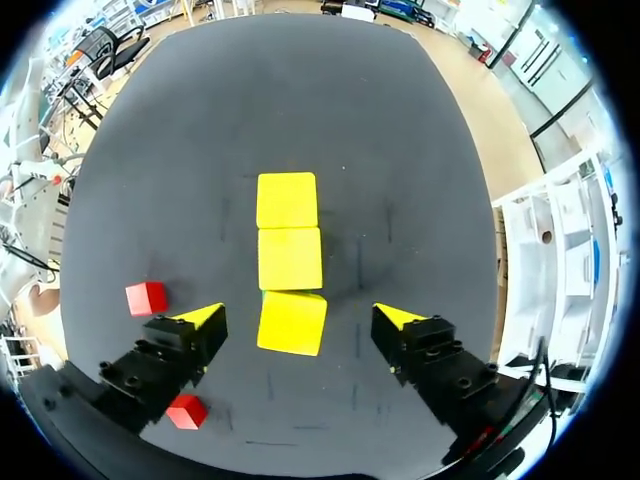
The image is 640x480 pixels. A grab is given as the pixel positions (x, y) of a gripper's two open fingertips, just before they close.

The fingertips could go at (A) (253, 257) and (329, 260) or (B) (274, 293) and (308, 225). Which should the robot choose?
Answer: A

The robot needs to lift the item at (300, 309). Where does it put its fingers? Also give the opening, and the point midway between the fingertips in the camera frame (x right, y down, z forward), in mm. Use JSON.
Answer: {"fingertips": [[249, 266], [333, 264]], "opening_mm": 52, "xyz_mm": [-10, 20, 129]}

